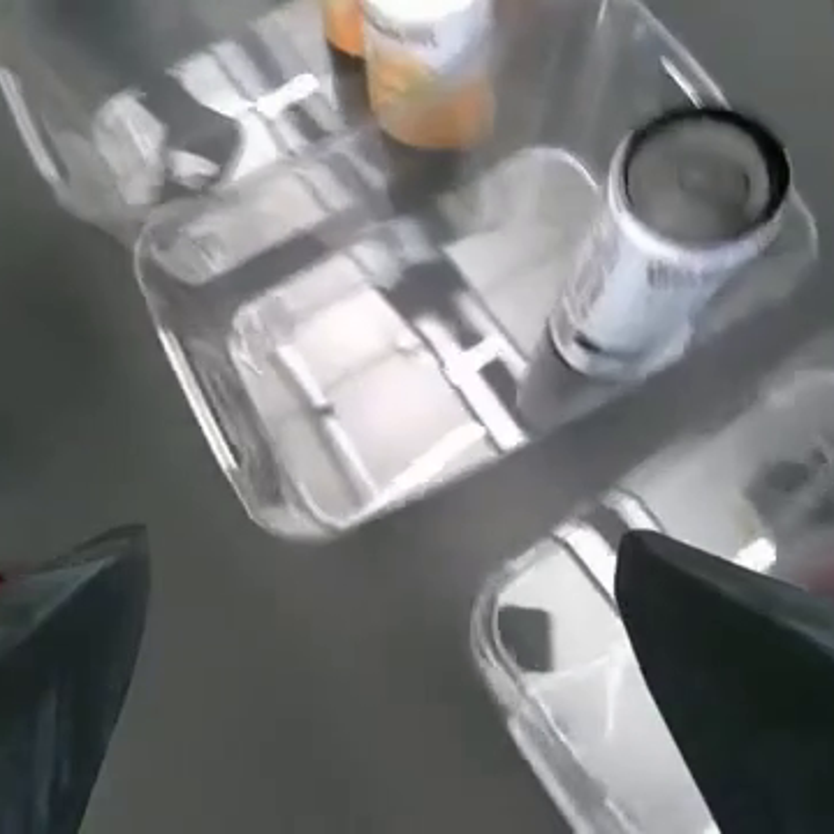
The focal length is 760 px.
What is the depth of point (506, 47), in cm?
38.9
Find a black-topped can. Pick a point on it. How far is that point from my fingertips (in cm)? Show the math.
Where the fingertips would meet: at (387, 551), depth ≈ 10.9 cm
Black-topped can: at (700, 170), depth ≈ 26.0 cm
Ahead = object depth − fingertip depth = 26.0 − 10.9 = 15.1 cm
Right of the fingertips ≈ 12.4 cm
Down from the fingertips ≈ -10.7 cm
Distance = √(ahead² + right² + down²) = √(15.1² + 12.4² + (-10.7)²) = 22.3 cm
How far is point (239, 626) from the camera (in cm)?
39.9
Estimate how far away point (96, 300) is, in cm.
45.9
